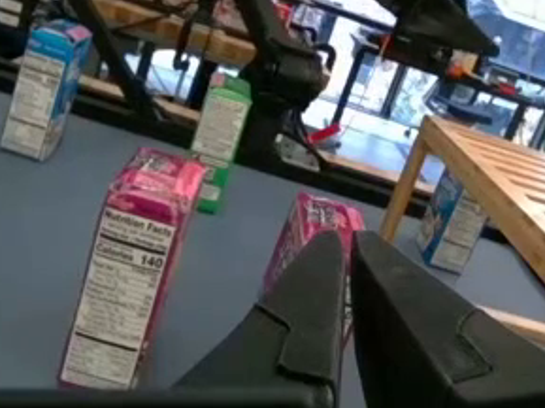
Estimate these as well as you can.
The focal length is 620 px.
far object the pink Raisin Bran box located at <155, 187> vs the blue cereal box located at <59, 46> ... blue cereal box
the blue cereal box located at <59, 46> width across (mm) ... 53
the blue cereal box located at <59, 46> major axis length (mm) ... 129
